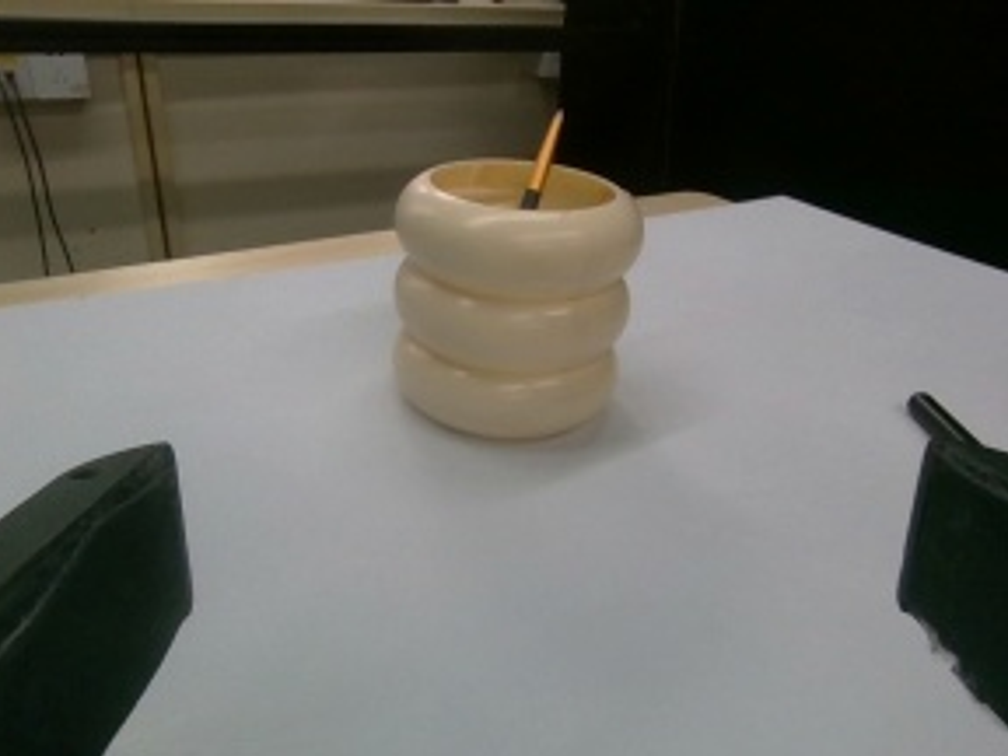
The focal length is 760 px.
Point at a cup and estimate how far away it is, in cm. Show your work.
Position in the image: (512, 292)
Opposite edges: (397, 299), (628, 299)
Span in pixels = 628 - 397 = 231 px
True span ≈ 9.5 cm
Distance = focal length * true span / span in pixels = 760 * 9.5 / 231 = 31.3 cm
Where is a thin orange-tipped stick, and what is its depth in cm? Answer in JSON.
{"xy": [554, 131], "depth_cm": 33.7}
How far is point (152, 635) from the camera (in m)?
0.080
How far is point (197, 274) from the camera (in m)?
0.516
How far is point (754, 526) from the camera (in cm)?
28.9
